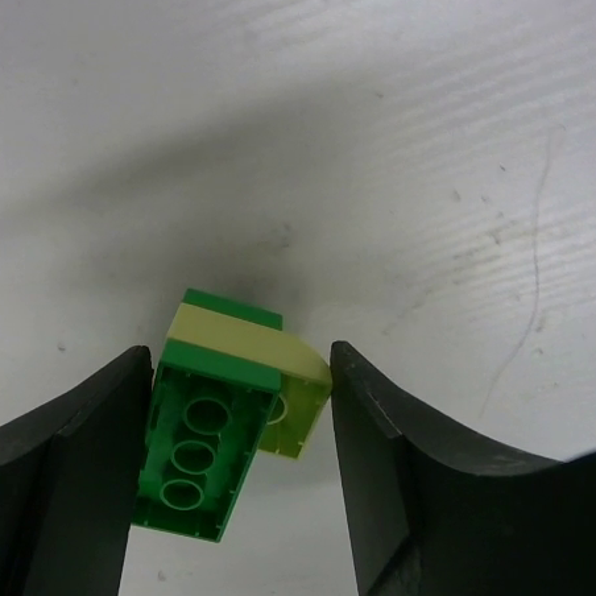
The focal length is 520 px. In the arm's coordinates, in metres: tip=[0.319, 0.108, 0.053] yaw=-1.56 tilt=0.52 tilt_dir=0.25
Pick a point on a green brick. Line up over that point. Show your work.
Green brick: pixel (214, 398)
Spot straight below the gripper: (241, 354)
Error right in the image ≈ -0.002 m
Error up in the image ≈ 0.002 m
Image right, in the arm's axes = (cos(yaw), sin(yaw)) = (cos(-1.56), sin(-1.56)) = (0.011, -1.000)
Image up, in the arm's axes = (-sin(yaw), cos(yaw)) = (1.000, 0.011)
Move = error right × image right + error up × image up = -0.002 × (0.011, -1.000) + 0.002 × (1.000, 0.011) = (0.002, 0.002) m
Target = tip + move = (0.319, 0.108) + (0.002, 0.002) = (0.321, 0.110) m
Distance to move = √(0.002² + 0.002²) = 0.003 m
Lined up before the move (within 0.02 m)? 0.003 < 0.02, so yes
